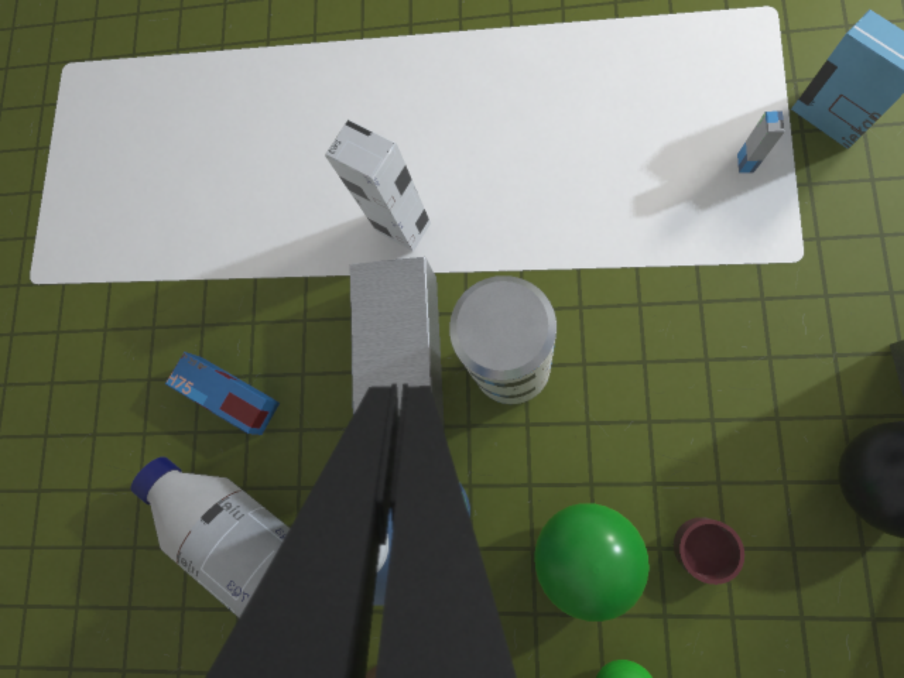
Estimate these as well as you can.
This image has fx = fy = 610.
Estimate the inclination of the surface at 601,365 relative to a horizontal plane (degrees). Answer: 0 deg.
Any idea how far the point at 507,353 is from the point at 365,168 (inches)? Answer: 5.3 inches.
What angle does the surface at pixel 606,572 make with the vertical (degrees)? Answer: 80 deg.
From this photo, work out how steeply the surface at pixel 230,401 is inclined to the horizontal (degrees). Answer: 0 deg.
